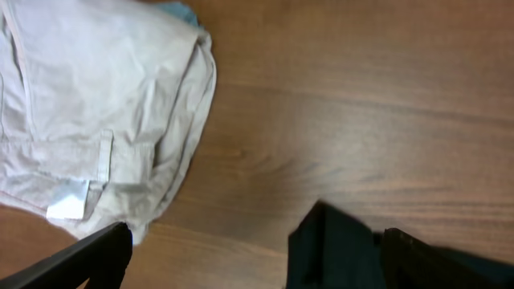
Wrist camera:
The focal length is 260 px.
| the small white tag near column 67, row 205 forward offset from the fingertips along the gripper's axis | 14.5 centimetres |
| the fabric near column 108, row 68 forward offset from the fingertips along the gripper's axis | 22.1 centimetres |
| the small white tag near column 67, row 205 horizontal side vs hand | left |
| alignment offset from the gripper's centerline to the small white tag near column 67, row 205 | 20.1 centimetres left, 10.6 centimetres down |
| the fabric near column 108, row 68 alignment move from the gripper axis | 16.4 centimetres left, 2.3 centimetres up |
